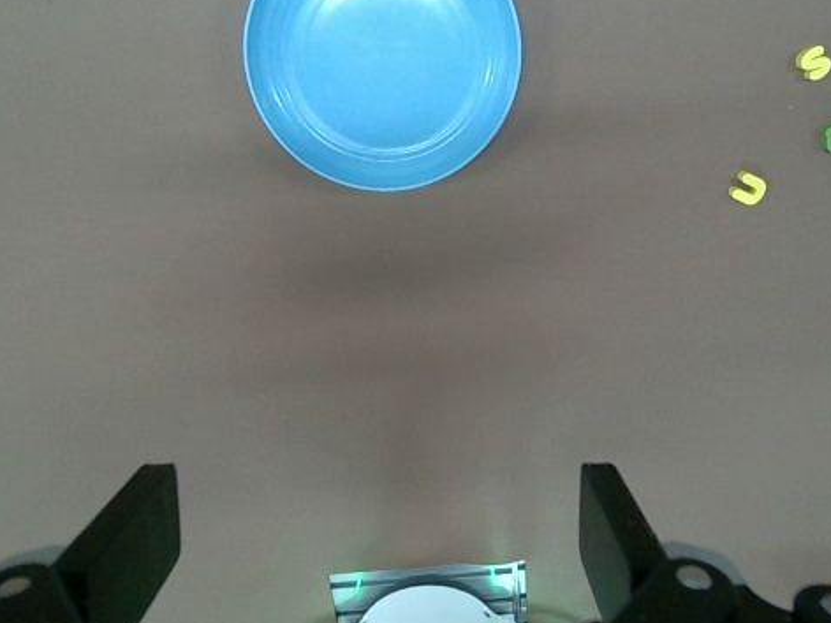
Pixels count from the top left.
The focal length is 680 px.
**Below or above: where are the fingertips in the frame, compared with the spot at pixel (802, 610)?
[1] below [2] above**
2

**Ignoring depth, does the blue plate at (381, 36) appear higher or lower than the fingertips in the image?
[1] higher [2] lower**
1

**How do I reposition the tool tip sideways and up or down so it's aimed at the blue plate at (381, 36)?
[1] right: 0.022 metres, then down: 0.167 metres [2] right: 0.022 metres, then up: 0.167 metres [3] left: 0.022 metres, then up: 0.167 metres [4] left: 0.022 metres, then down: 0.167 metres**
3

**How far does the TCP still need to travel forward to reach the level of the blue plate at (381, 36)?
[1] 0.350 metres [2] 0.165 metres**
1

